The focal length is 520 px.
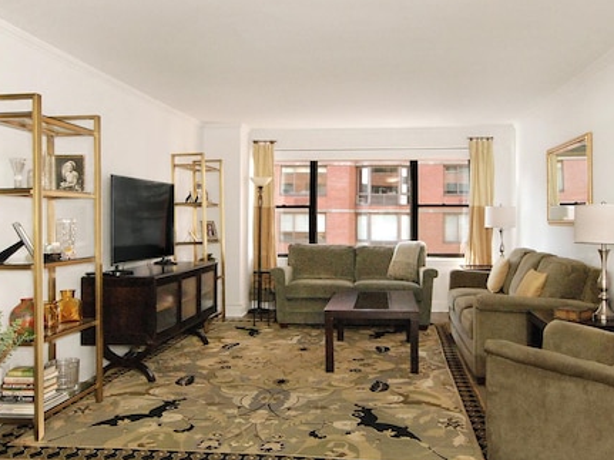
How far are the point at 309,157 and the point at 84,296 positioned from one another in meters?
3.93

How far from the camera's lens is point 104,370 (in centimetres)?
440

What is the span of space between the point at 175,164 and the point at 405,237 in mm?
3333

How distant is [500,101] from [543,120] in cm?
55

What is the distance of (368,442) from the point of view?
2.96 metres

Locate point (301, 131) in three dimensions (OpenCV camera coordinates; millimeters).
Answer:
(-75, -1359, 7287)

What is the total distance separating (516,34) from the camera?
3.50 m

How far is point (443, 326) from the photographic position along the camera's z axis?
238 inches

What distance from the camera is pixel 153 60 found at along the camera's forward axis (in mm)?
4153

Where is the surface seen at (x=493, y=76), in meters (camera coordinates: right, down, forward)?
(1.62, -1.33, 4.50)

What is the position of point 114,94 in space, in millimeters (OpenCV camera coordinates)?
(-1717, -1209, 4760)

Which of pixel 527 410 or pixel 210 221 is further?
pixel 210 221

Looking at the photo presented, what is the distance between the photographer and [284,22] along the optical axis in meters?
3.30

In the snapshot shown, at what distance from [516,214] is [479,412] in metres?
3.73

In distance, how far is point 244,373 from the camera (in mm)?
4307

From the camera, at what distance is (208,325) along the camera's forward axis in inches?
241

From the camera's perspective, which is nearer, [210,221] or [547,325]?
[547,325]

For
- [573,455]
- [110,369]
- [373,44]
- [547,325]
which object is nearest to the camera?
[573,455]

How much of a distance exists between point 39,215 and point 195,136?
157 inches

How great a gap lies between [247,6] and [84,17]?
105cm

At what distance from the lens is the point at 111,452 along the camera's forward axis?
9.44ft

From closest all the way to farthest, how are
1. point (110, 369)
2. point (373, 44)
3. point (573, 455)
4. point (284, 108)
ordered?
1. point (573, 455)
2. point (373, 44)
3. point (110, 369)
4. point (284, 108)

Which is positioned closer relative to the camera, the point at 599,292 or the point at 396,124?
the point at 599,292
